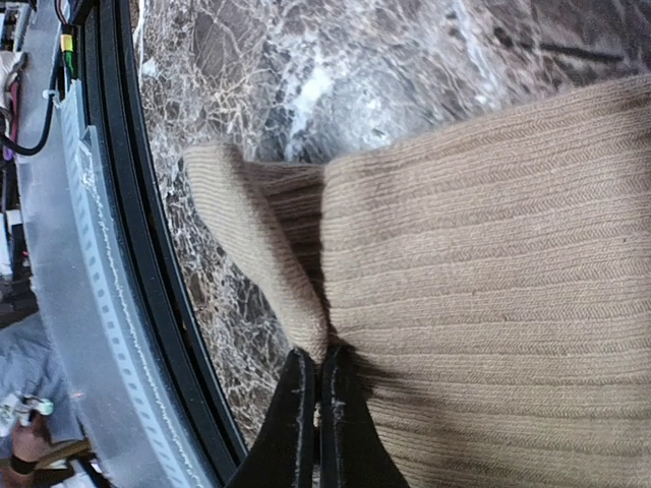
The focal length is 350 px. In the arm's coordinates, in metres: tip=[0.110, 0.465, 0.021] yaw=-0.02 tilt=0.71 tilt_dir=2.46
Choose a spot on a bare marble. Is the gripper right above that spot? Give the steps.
Bare marble: at (299, 80)
Spot straight below the gripper: (346, 348)
Offset right in the picture ≈ -0.014 m
Offset up in the picture ≈ 0.071 m
Picture right, in the arm's axes = (cos(yaw), sin(yaw)) = (cos(-0.02), sin(-0.02)) = (1.000, -0.020)
Picture up, in the arm's axes = (-sin(yaw), cos(yaw)) = (0.020, 1.000)
Move = offset right × picture right + offset up × picture up = -0.014 × (1.000, -0.020) + 0.071 × (0.020, 1.000) = (-0.013, 0.071) m
Goal = tip + move = (0.110, 0.465) + (-0.013, 0.071) = (0.097, 0.536) m
Distance to move = √((-0.013)² + 0.071²) = 0.072 m
Lined up (within 0.02 m)? 0.072 ≥ 0.02, so no
